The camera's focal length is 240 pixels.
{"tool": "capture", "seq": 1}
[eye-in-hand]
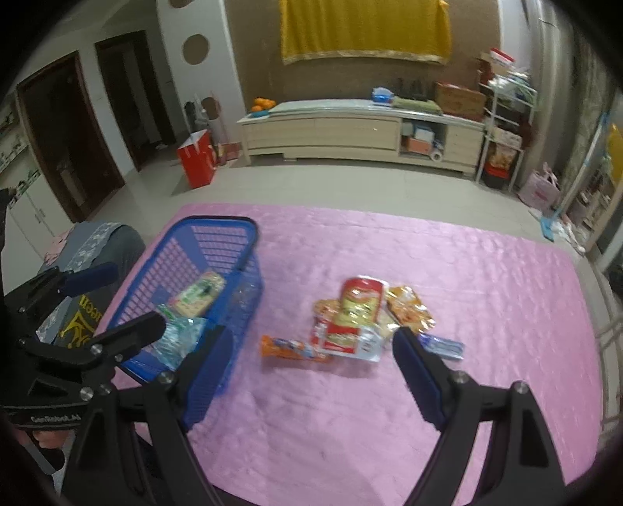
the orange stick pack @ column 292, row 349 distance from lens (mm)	311
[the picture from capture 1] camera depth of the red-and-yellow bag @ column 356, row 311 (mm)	334
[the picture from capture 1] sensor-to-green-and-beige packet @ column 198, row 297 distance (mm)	372
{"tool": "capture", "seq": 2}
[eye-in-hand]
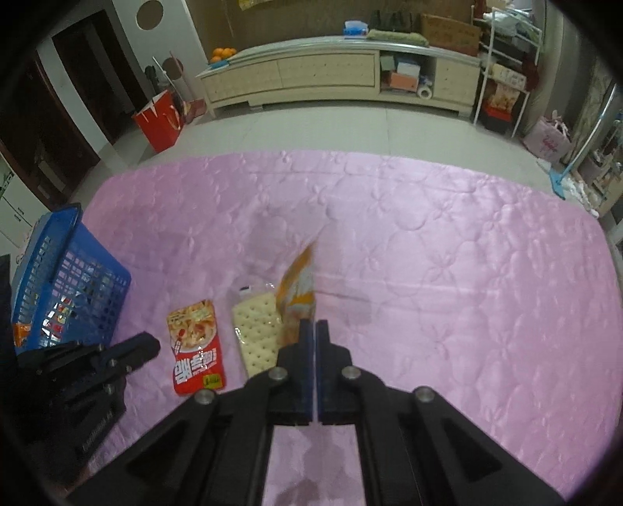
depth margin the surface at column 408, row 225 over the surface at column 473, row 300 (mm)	48
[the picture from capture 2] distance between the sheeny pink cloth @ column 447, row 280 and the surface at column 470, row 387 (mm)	103
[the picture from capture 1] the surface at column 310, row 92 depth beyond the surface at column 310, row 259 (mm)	1053
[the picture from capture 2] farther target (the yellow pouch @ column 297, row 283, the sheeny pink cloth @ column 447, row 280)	sheeny pink cloth
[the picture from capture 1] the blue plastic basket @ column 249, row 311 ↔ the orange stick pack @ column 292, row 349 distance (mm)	94
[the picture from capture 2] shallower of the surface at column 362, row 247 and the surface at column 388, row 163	surface at column 362, row 247
